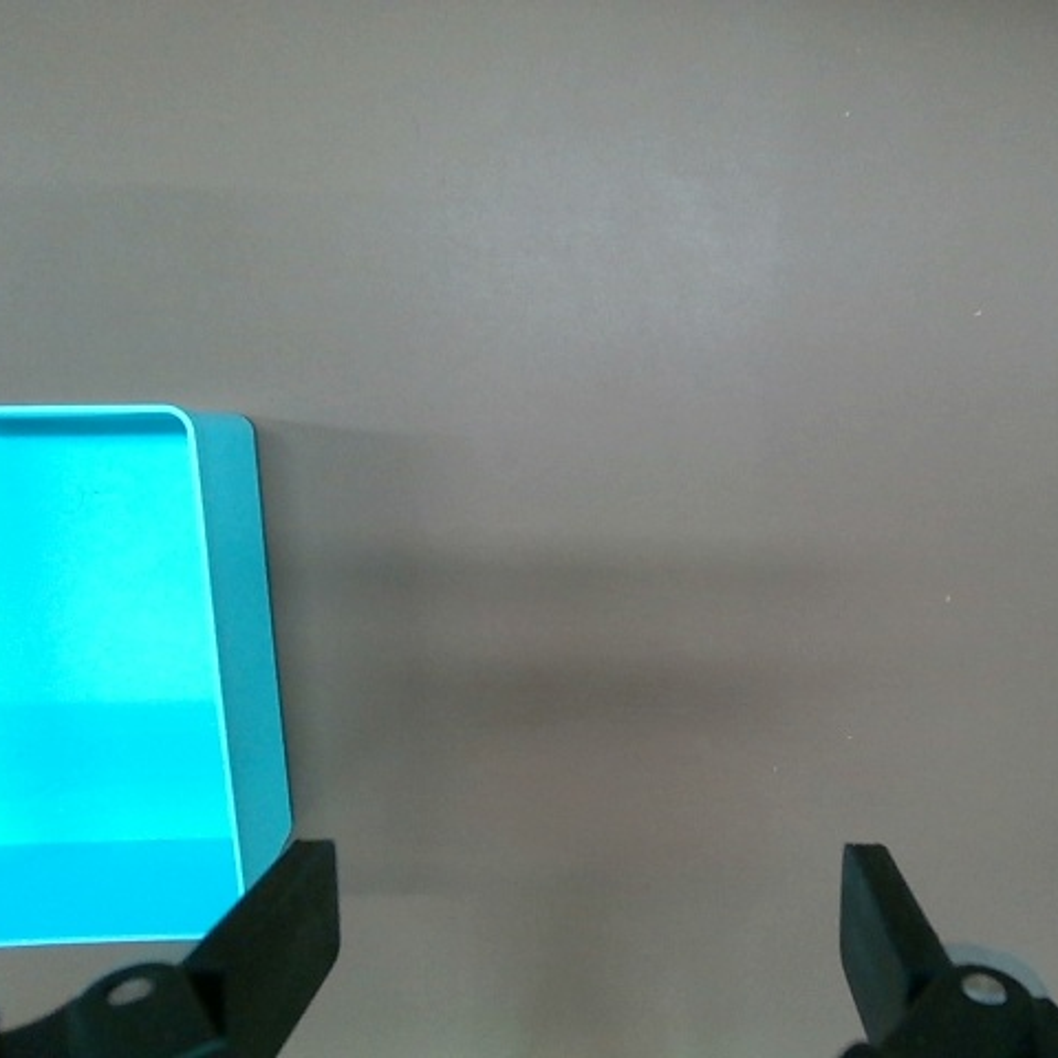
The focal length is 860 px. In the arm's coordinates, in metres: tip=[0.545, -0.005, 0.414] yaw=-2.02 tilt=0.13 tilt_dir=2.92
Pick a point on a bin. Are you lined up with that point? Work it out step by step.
Bin: pixel (247, 640)
Spot straight below the gripper: (614, 500)
Offset right in the image ≈ -0.233 m
Offset up in the image ≈ -0.076 m
Image right, in the arm's axes = (cos(yaw), sin(yaw)) = (cos(-2.02), sin(-2.02)) = (-0.434, -0.901)
Image up, in the arm's axes = (-sin(yaw), cos(yaw)) = (0.901, -0.434)
Move = offset right * image right + offset up * image up = -0.233 * (-0.434, -0.901) + (-0.076) * (0.901, -0.434) = (0.033, 0.243) m
Target = tip + move = (0.545, -0.005) + (0.033, 0.243) = (0.578, 0.238) m
Distance to move = sqrt(0.033^2 + 0.243^2) = 0.245 m
Lined up (within 0.02 m)? 0.245 >= 0.02, so no
